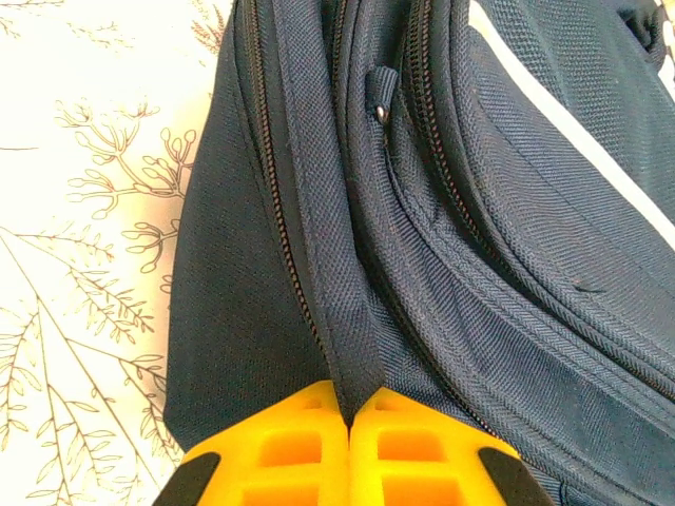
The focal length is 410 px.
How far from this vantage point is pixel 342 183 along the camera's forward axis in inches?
3.33

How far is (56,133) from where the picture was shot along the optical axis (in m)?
0.136

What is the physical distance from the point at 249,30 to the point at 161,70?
0.095 metres

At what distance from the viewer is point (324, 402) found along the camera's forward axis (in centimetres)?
8.1

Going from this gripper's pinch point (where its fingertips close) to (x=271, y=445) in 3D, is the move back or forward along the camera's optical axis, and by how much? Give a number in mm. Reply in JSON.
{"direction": "back", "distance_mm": 23}

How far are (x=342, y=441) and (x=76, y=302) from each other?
0.346 ft

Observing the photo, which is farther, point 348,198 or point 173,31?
point 173,31

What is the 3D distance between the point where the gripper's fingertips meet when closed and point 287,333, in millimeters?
21

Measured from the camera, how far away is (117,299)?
135 mm

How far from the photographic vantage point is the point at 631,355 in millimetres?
117

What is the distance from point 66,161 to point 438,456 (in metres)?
0.143

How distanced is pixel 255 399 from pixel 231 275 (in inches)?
1.30

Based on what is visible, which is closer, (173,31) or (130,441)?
(130,441)

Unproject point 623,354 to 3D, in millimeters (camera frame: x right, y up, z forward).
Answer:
(81, -29, 117)

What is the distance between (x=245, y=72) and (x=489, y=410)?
3.83 inches

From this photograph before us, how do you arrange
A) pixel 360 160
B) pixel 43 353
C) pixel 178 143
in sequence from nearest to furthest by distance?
pixel 360 160 < pixel 43 353 < pixel 178 143

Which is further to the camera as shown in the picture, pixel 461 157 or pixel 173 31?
pixel 173 31

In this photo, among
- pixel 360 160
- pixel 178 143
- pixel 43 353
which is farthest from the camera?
pixel 178 143

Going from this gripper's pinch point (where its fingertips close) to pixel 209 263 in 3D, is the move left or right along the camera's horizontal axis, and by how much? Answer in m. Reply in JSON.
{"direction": "left", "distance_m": 0.036}

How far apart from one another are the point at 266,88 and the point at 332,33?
0.019 meters

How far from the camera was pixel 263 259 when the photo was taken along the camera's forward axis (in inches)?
3.79

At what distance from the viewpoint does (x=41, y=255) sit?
126mm

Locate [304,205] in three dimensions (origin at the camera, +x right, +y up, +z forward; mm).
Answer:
(-7, 10, 82)

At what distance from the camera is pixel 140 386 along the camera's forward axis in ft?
0.437

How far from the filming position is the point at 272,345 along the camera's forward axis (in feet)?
0.329

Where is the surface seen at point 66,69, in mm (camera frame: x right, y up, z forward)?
(-96, 65, 143)

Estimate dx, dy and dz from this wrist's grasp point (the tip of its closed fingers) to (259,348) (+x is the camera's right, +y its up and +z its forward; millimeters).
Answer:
(-22, 11, 9)
